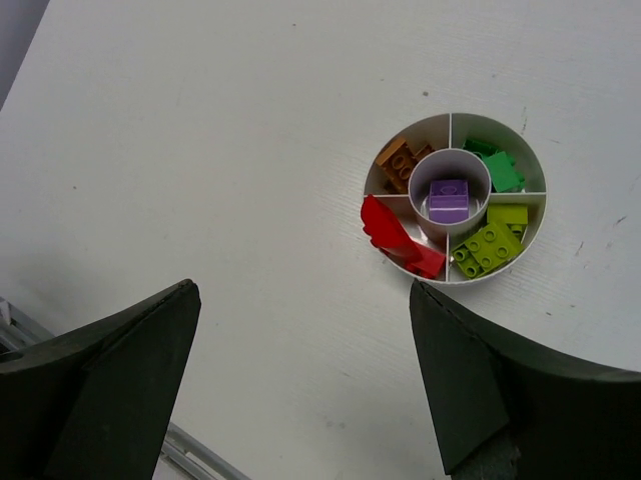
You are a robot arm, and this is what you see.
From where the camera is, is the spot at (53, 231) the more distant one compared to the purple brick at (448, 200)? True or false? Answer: True.
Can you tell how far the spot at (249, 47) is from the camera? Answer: 536 mm.
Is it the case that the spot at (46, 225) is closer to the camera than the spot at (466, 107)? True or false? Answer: False.
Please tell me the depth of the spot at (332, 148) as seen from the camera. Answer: 473 mm.
